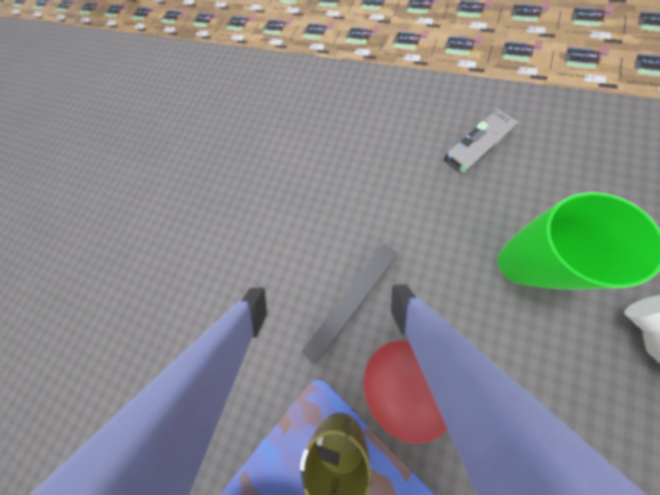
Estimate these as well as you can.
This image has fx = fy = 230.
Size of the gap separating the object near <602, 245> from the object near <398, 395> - 95 mm
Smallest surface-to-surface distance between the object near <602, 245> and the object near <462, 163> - 80 mm
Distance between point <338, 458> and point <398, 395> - 96 mm
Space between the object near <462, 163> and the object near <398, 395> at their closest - 182 mm
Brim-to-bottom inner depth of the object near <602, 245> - 76 mm
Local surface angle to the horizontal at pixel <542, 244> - 89 deg
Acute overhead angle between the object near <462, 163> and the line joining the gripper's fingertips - 40 deg
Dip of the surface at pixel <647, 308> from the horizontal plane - 89 deg
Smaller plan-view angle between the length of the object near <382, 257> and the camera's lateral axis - 51 deg
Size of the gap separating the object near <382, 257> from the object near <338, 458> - 42 mm
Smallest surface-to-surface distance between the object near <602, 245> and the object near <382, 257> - 90 mm
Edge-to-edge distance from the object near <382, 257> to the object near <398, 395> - 35 mm
